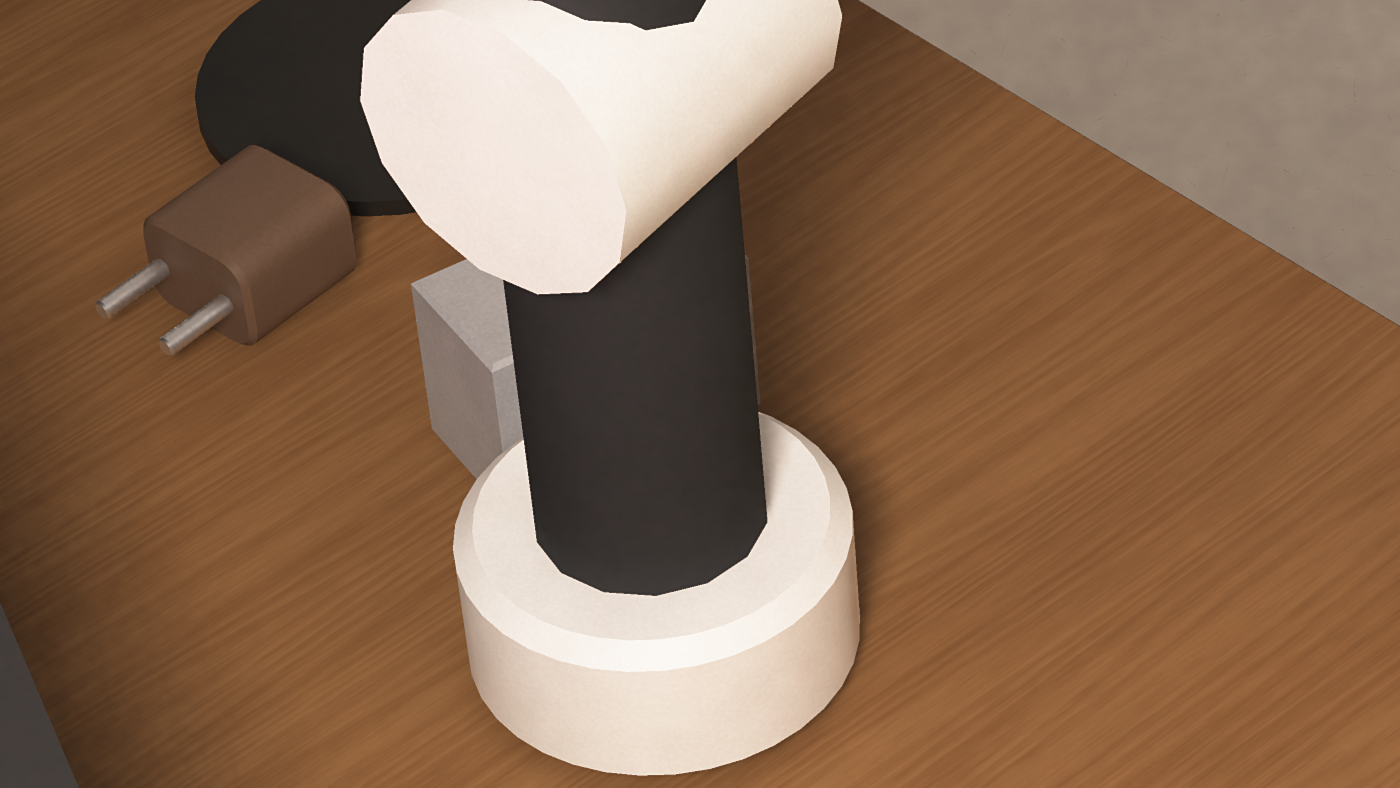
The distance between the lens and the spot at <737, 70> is 82.1 cm.
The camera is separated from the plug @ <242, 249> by 99.2 cm.
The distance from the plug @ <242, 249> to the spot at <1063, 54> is 159.7 cm.
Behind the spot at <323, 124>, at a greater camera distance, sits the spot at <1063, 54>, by 150.3 cm.
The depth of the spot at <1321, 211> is 244.6 cm.
